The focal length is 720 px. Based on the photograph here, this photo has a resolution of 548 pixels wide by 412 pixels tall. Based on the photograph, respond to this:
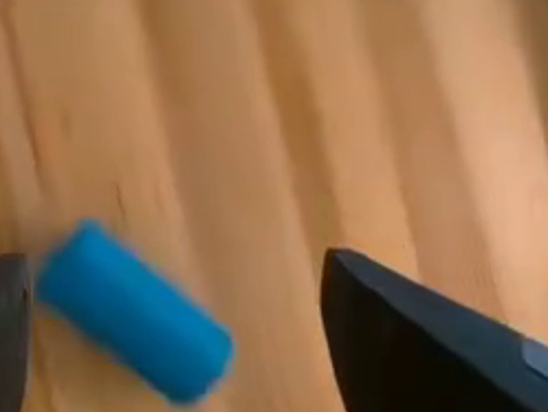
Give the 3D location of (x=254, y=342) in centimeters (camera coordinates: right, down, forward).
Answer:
(-0.9, 4.9, 26.4)

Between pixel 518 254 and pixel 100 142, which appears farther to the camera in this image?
pixel 518 254

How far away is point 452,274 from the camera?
11.95 inches

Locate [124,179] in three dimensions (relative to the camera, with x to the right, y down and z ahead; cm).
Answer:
(-5.2, -0.9, 24.2)

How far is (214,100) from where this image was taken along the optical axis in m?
0.257

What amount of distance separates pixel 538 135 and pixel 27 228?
8.42 inches

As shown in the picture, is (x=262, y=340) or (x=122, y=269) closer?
(x=122, y=269)

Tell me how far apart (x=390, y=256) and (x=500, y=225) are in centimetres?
5.3

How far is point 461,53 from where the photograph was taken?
0.306 meters

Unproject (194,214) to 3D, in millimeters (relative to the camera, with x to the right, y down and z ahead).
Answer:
(-29, 3, 254)

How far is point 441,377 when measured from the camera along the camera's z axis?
80 mm

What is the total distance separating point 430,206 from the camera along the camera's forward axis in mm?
299

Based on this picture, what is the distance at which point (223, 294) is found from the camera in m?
0.259

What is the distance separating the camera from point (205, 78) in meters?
0.255

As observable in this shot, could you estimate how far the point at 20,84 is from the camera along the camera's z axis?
0.225 metres

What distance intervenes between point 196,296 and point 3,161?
8.2 centimetres

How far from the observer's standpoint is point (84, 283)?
21.7cm

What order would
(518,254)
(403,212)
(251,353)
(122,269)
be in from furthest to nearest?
(518,254) > (403,212) > (251,353) > (122,269)

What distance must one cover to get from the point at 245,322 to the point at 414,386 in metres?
0.181

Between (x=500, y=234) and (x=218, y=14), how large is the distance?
0.480 feet

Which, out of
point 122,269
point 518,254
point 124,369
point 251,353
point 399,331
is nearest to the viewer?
point 399,331

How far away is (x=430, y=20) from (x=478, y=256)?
96mm

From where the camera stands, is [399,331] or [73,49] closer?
[399,331]
